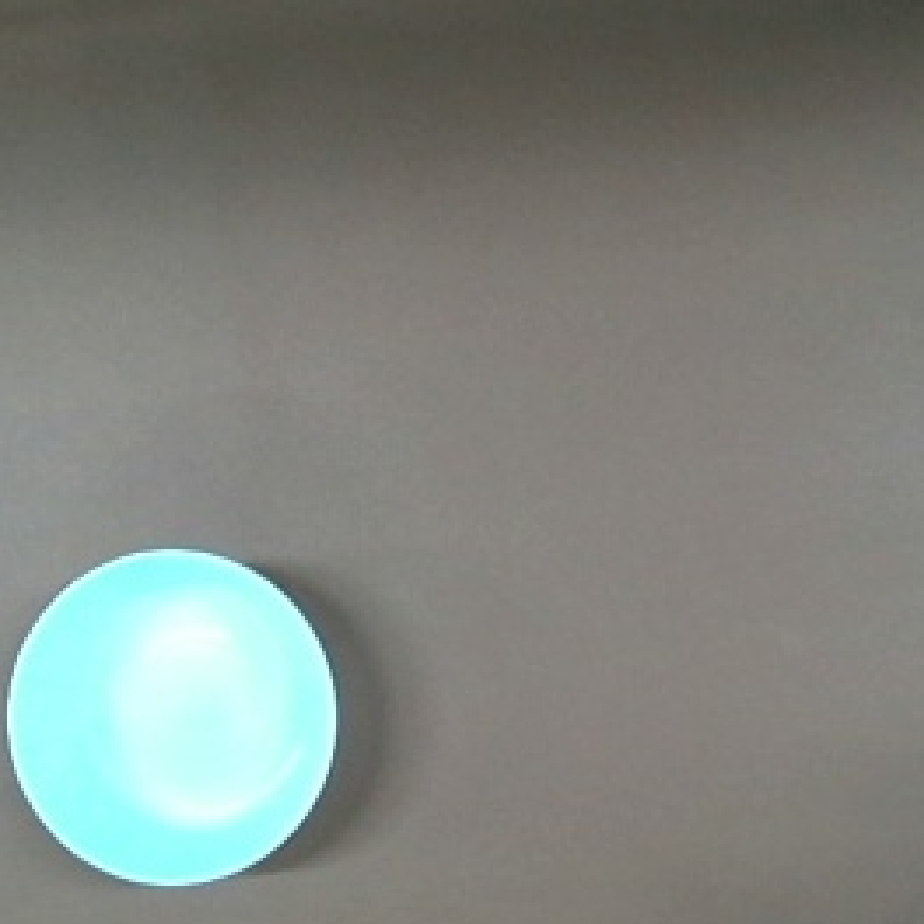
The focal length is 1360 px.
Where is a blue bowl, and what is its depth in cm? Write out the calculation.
Location: (173, 712)
Edges: (171, 551), (171, 883)
Apparent size = 883 - 551 = 332 px
True size ≈ 12.3 cm
Distance from the camera = focal length · true size / apparent size = 1360 · 12.3 / 332 = 50.4 cm
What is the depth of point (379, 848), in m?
0.52
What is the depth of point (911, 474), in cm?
51.4
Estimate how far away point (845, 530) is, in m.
0.51
